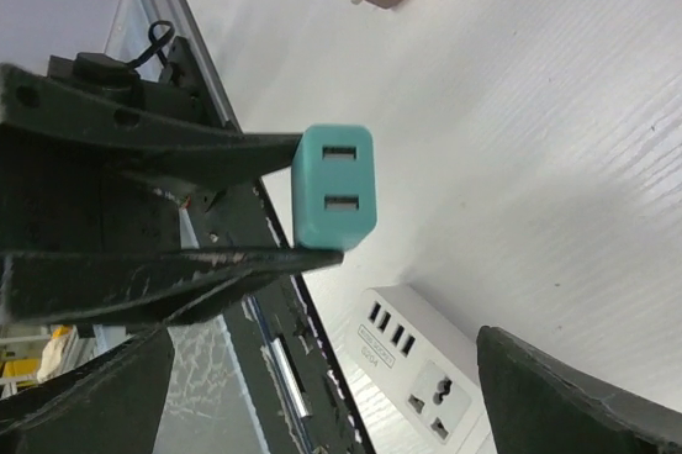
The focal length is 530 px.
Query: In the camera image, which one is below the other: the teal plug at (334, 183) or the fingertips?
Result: the fingertips
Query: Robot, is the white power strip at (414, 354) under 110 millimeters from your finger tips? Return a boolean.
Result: false
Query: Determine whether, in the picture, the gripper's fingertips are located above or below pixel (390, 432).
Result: above
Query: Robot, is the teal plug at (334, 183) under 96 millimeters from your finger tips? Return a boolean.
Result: true
